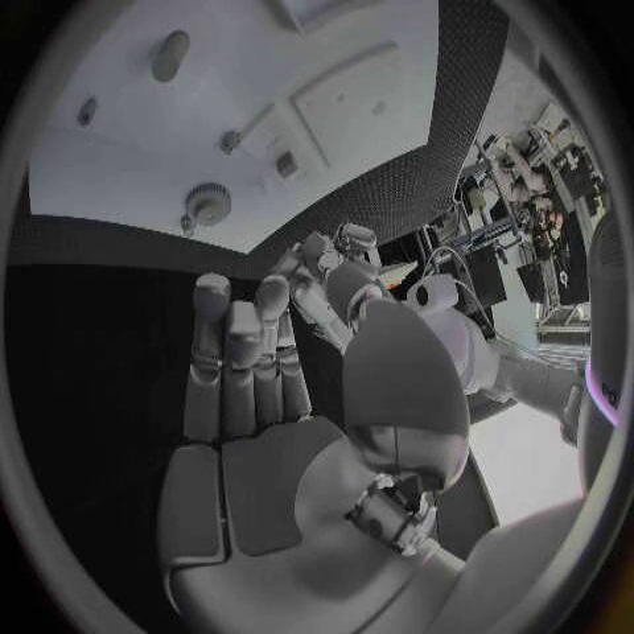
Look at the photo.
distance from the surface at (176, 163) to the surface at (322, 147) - 17.2 centimeters
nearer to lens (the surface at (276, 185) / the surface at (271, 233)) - the surface at (276, 185)
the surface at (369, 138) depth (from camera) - 18.7 centimeters
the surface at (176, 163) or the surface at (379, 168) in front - the surface at (176, 163)
